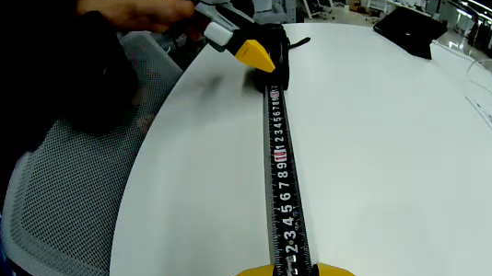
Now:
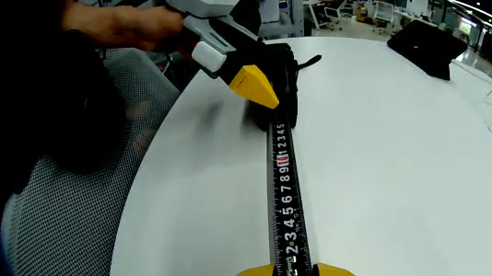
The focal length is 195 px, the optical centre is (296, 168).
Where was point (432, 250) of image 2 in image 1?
[410, 183]
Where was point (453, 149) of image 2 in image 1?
[429, 110]
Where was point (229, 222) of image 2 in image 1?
[233, 159]
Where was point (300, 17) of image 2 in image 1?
[292, 5]
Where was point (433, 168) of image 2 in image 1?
[408, 122]
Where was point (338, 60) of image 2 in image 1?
[328, 43]
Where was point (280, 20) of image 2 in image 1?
[273, 9]
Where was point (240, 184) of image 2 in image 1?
[241, 132]
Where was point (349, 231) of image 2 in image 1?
[333, 162]
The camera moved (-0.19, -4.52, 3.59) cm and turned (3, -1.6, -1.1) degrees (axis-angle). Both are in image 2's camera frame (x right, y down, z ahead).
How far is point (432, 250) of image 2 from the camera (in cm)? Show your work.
In image 1: (410, 183)
Lens distortion: too large to triangulate
Depth ≈ 12.7 cm
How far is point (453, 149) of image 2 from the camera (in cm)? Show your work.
In image 1: (429, 110)
Lens distortion: too large to triangulate
Depth ≈ 19.7 cm
